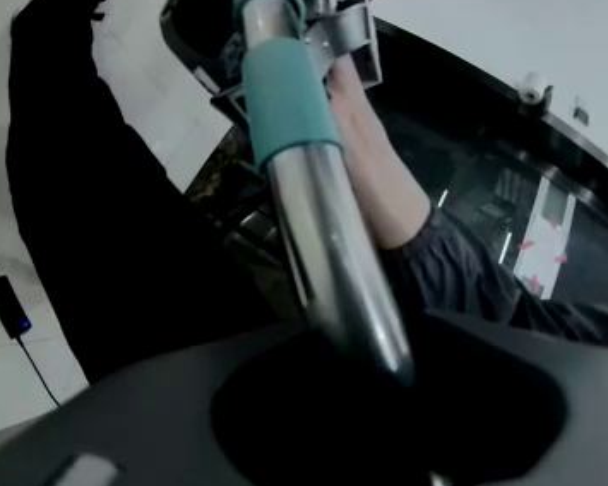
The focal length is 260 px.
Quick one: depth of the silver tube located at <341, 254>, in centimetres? About 8.2 centimetres.
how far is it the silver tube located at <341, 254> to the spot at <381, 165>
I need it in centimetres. Just about 15.7 centimetres.
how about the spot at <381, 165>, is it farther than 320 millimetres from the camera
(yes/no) no
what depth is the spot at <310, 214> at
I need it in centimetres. Depth: 8.4 centimetres.
